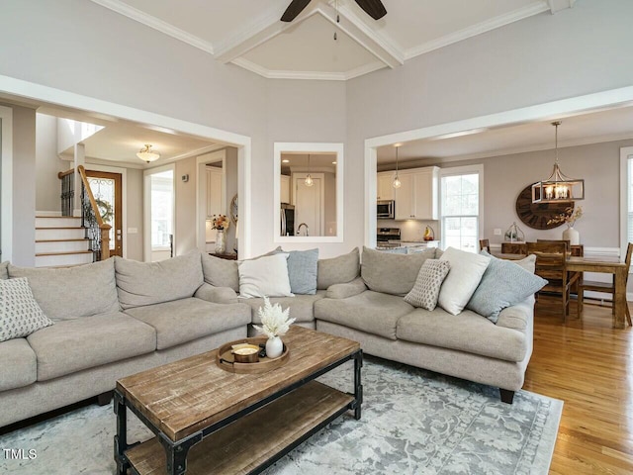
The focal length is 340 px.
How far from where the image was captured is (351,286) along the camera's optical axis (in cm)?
351

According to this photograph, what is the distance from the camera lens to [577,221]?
5945 millimetres

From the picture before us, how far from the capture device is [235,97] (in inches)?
171

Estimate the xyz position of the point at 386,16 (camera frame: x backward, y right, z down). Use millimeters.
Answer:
(-3307, 673, -2134)

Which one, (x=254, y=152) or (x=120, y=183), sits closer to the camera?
(x=254, y=152)

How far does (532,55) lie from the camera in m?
3.29

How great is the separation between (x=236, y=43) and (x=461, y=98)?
2.51 m

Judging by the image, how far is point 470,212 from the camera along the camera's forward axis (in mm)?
7203

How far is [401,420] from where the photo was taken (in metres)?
2.11

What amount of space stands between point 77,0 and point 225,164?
9.92 feet

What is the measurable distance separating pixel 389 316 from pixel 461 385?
0.72 metres

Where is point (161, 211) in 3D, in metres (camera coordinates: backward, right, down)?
(-9.59, -4.34, -0.73)

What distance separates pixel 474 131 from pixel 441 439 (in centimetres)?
309

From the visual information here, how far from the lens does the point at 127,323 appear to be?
8.15 ft

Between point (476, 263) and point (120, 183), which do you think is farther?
point (120, 183)

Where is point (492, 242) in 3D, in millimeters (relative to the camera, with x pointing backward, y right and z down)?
(-6867, 3519, 109)

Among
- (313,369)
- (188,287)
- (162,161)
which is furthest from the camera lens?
(162,161)

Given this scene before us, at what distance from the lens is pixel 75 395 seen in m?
2.11

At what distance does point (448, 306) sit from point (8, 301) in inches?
120

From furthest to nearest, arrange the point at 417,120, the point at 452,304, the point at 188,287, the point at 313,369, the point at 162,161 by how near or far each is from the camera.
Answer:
the point at 162,161, the point at 417,120, the point at 188,287, the point at 452,304, the point at 313,369

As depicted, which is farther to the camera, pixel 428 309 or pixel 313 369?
pixel 428 309

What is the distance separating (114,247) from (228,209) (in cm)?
378

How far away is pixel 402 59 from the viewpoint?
4.12 metres
